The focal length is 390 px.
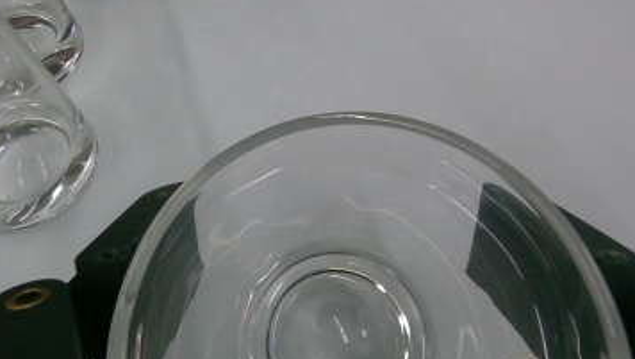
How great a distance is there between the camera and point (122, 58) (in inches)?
8.05

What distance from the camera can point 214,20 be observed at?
0.21m

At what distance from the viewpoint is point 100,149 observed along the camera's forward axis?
0.18m

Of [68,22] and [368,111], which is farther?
[68,22]

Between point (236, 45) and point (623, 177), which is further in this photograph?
point (236, 45)

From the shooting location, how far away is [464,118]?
0.592 feet

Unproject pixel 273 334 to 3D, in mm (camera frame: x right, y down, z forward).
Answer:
(-14, 48, 120)

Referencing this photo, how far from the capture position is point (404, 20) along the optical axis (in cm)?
20.9

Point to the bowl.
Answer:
(346, 188)

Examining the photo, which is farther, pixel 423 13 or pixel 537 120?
pixel 423 13

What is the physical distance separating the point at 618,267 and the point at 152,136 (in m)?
0.18

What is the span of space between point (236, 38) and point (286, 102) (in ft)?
0.17

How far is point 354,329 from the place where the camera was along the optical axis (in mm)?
120

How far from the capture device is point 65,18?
20.2 centimetres

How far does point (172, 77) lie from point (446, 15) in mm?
149

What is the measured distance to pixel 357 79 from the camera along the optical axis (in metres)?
0.19

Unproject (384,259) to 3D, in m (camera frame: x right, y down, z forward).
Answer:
(0.023, 0.028, 0.135)

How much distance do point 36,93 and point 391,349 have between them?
0.638 ft
